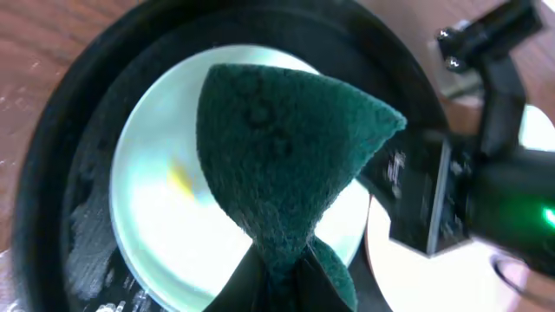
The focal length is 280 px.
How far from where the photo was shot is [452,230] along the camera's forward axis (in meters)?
0.142

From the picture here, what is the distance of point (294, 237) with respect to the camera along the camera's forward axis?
7.4cm

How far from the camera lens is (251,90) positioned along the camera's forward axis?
2.94 inches

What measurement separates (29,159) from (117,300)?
9.0 centimetres

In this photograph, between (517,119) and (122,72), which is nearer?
(517,119)

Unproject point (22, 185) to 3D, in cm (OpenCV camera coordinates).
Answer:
(-13.4, 1.5, 14.6)

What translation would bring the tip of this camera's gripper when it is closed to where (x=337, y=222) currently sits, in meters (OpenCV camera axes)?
(0.049, 0.021, 0.140)

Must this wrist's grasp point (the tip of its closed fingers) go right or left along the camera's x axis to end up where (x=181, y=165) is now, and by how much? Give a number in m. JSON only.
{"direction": "left", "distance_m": 0.063}

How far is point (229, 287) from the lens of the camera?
6.3 cm

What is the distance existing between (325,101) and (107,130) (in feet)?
0.471

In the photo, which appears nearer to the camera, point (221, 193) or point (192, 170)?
point (221, 193)

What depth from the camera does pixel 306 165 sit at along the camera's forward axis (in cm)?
7.4

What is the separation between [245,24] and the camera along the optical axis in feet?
0.677

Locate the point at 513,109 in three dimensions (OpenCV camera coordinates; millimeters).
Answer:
(118, -24, 141)

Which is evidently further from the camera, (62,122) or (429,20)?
(429,20)

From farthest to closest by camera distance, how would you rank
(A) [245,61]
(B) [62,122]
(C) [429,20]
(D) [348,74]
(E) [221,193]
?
(C) [429,20] → (D) [348,74] → (A) [245,61] → (B) [62,122] → (E) [221,193]

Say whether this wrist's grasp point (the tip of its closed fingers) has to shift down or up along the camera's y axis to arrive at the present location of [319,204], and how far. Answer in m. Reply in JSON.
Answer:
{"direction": "up", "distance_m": 0.021}

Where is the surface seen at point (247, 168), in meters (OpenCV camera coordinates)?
(-0.009, 0.003, 0.076)

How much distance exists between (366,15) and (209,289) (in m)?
0.266

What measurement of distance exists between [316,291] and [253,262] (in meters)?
0.021

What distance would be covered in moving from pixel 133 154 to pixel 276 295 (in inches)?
5.24

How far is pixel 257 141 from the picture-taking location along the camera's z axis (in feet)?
0.244

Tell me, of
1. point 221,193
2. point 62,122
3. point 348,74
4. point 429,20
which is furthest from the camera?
point 429,20

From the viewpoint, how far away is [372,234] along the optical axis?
0.820 feet

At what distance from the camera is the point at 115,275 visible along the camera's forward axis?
160 mm

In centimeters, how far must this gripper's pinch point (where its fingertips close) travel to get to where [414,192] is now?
8.4

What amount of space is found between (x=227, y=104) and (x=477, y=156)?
13.0 centimetres
